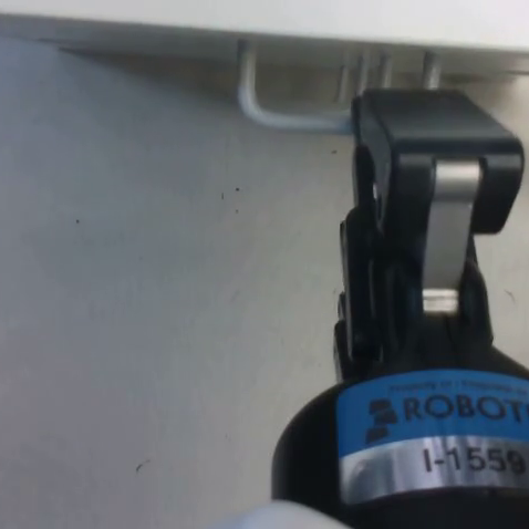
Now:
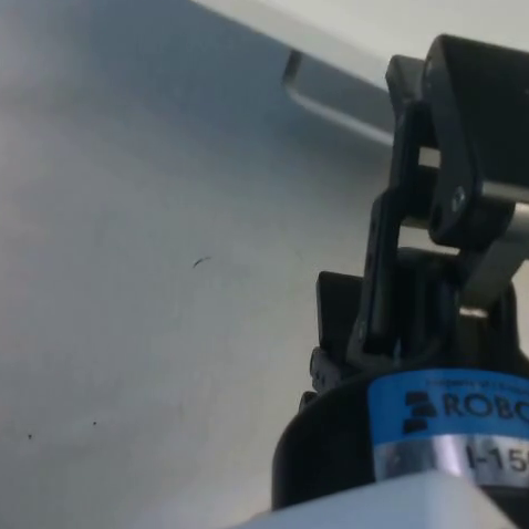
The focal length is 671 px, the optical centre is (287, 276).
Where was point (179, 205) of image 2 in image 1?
[108, 423]
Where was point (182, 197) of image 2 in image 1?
[108, 416]
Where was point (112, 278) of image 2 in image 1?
[64, 498]
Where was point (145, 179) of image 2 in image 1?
[71, 409]
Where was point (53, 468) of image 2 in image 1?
out of view
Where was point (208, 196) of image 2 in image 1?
[132, 410]
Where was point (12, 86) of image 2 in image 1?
out of view
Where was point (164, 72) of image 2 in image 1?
[62, 316]
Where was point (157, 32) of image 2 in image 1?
[46, 284]
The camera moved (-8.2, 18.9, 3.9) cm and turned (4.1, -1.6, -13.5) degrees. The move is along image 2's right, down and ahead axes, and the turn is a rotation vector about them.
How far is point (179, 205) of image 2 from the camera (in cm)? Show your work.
Same point in image 1: (108, 423)
Lens distortion: small
Corrected for the turn = (108, 423) rotated by (-4.1, 1.6, 13.5) degrees = (90, 428)
Shift in y = 428 - 205 = 223 px
Pixels from centre = 428 - 276 = 152 px
Depth = (focal length × move down - pixels from centre × move ahead) / shift = (671 × 18.9 - 152 × 3.9) / 223 = (12681.9 - 592.8) / 223 = 12089.1 / 223 = 54.2 cm
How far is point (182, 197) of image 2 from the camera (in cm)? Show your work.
Same point in image 1: (108, 416)
Lens distortion: small
Corrected for the turn = (108, 416) rotated by (-4.1, 1.6, 13.5) degrees = (92, 421)
Shift in y = 421 - 197 = 224 px
Pixels from centre = 421 - 276 = 145 px
Depth = (focal length × move down - pixels from centre × move ahead) / shift = (671 × 18.9 - 145 × 3.9) / 224 = (12681.9 - 565.5) / 224 = 12116.4 / 224 = 54.1 cm
